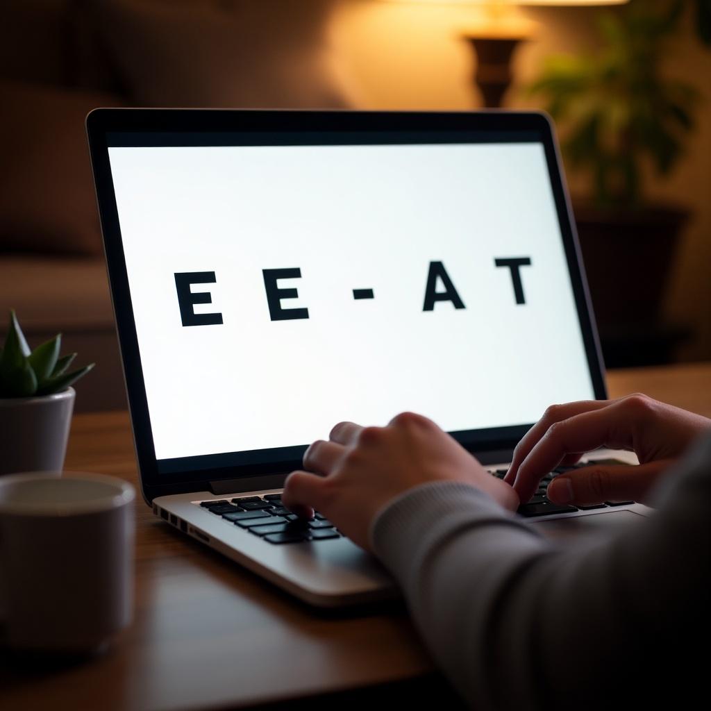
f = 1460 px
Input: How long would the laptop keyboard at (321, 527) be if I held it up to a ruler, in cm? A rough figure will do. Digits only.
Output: 24
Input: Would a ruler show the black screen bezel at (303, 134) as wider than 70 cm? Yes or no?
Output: no
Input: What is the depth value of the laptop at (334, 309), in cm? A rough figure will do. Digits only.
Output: 95
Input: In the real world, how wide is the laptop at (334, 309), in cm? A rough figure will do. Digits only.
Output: 30
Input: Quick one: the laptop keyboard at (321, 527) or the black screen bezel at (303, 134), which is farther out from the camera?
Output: black screen bezel
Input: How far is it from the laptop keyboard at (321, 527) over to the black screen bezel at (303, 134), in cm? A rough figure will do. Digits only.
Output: 30
